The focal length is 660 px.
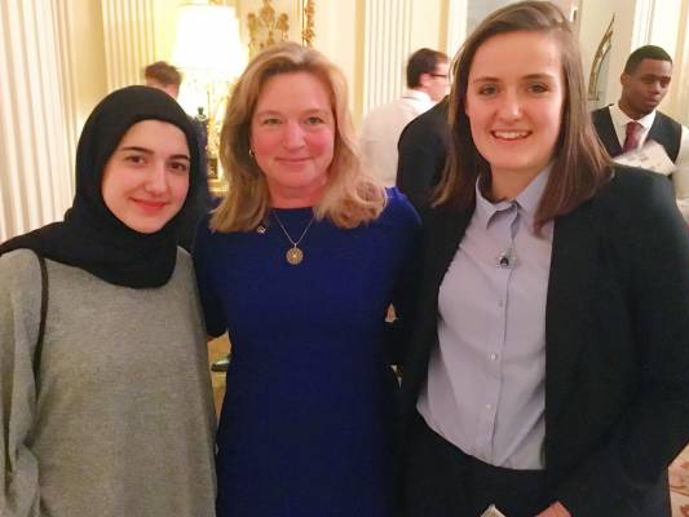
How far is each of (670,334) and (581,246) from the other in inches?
8.2

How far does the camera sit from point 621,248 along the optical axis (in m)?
1.15

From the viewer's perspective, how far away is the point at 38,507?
3.99 ft

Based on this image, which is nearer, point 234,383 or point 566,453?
point 566,453

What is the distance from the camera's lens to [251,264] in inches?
60.8

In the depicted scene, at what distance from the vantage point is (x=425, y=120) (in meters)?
3.37

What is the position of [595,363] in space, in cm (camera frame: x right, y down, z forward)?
(45, 19, 119)

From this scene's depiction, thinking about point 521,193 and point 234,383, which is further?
point 234,383

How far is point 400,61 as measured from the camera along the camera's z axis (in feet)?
18.3

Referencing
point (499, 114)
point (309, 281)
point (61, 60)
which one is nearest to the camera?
point (499, 114)

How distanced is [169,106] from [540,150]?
744mm

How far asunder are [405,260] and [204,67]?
155 inches

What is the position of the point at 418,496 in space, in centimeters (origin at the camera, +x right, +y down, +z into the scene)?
(16, 52, 144)

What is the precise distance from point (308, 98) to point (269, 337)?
556 mm

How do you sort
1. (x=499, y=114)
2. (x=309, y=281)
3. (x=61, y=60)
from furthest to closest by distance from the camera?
(x=61, y=60) → (x=309, y=281) → (x=499, y=114)

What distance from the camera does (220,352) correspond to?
420 cm

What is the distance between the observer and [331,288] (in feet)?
4.92

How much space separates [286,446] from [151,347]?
0.41m

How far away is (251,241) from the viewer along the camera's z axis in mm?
1571

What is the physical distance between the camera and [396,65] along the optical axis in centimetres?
559

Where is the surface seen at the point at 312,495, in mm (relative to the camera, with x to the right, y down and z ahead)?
(-74, 544, 1524)

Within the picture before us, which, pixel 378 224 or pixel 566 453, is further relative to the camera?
pixel 378 224

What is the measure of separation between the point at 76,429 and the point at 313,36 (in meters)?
4.65
